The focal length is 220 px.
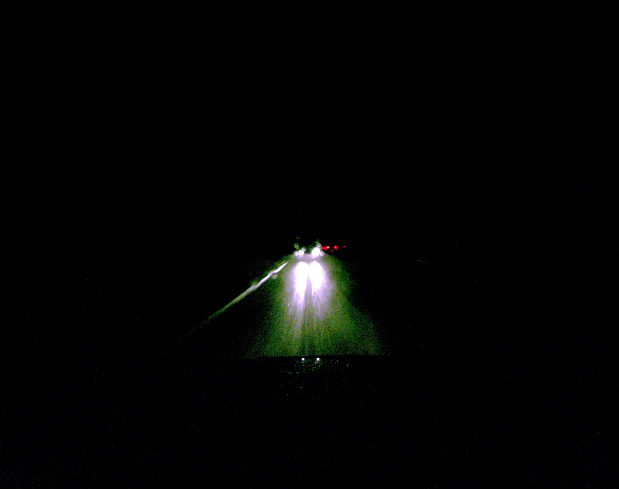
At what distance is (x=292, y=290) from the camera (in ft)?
26.5

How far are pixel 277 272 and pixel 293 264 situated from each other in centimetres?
506

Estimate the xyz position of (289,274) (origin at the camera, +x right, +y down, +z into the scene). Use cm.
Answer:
(-123, 158, 1256)

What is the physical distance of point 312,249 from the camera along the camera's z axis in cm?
2358

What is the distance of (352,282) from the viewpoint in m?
9.22

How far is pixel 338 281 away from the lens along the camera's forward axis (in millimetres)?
9737

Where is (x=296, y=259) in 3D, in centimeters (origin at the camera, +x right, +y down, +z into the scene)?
(-166, 143, 2454)

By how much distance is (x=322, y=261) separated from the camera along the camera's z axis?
21.1 m

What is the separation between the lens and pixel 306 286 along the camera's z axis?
8769 millimetres

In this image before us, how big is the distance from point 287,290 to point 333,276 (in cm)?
348

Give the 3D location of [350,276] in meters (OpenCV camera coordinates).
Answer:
(2.00, 1.48, 10.78)

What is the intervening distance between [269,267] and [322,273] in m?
4.29

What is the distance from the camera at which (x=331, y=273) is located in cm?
1235

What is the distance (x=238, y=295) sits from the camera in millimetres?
6776

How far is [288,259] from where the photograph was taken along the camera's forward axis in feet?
72.9
